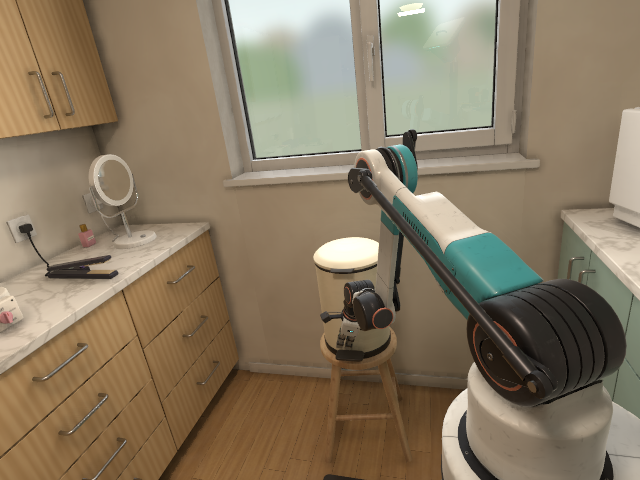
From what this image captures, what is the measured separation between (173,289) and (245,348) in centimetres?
64.7

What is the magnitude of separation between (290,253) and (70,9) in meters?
1.26

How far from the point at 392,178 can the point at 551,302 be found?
33.8 cm

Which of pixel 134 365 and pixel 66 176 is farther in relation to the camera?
pixel 66 176

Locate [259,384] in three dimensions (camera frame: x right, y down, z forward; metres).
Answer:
(-0.306, 0.731, 1.956)

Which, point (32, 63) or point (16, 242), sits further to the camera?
point (16, 242)

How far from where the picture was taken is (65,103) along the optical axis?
142.3 centimetres

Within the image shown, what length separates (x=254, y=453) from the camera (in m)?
1.58

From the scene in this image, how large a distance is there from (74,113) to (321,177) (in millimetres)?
940

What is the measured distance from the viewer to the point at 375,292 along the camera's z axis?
3.299 ft

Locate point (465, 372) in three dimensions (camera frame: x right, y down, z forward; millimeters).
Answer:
(654, 596, 1738)

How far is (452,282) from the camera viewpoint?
1.557ft

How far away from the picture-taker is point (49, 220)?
153.5 cm

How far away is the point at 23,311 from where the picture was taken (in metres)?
1.12

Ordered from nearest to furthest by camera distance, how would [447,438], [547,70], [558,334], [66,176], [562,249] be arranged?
[558,334] → [447,438] → [547,70] → [562,249] → [66,176]

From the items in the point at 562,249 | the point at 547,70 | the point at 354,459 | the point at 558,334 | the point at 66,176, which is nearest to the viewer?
the point at 558,334

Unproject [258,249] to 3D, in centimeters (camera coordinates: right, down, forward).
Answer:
(-28.1, 4.3, 176.3)

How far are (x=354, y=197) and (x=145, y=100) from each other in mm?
967

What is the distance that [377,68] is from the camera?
145.0 centimetres

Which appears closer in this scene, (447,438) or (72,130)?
(447,438)

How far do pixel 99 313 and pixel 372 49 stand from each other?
1289 millimetres

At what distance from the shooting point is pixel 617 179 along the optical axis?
45.29 inches

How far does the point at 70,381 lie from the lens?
42.45 inches
